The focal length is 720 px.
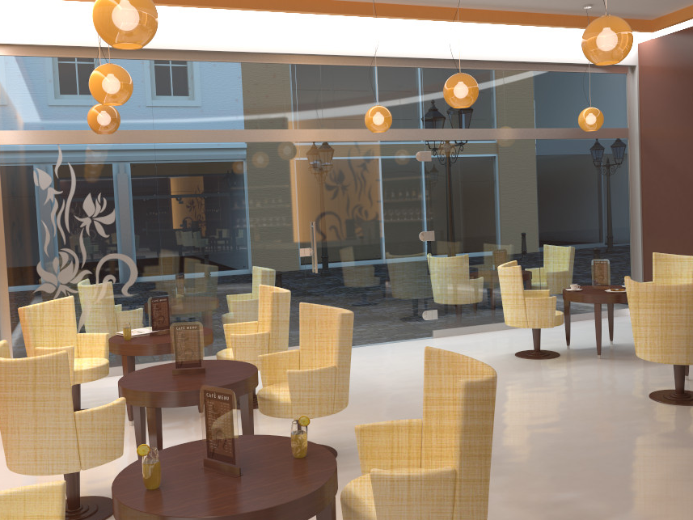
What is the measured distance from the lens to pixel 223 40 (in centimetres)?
793

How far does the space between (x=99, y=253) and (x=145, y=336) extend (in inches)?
75.7

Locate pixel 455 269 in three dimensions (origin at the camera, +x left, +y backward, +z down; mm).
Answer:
(-1399, -9174, 123)

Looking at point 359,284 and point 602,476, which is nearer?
point 602,476

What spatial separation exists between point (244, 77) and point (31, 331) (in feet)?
12.3

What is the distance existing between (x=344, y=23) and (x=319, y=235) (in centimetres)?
251

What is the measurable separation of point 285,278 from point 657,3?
5593 millimetres

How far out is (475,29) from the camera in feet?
29.5

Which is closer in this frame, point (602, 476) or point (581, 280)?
point (602, 476)

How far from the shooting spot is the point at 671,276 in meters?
8.25

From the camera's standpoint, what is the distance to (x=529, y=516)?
152 inches

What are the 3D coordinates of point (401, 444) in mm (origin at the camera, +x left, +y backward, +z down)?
(-260, -3395, 868)

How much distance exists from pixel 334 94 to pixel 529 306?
336 cm

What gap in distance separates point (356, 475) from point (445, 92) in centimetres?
319

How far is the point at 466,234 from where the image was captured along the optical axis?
9202 millimetres

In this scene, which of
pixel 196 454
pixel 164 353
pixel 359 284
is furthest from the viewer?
pixel 359 284

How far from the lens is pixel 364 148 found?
28.4 feet

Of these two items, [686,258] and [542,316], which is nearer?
[542,316]

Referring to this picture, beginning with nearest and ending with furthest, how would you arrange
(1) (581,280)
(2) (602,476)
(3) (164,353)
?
(2) (602,476), (3) (164,353), (1) (581,280)

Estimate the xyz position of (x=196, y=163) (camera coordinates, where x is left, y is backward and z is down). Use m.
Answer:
(1.67, -7.98, -1.07)

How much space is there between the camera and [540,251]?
960 cm

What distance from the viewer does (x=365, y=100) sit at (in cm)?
864

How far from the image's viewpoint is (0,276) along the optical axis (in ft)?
24.1
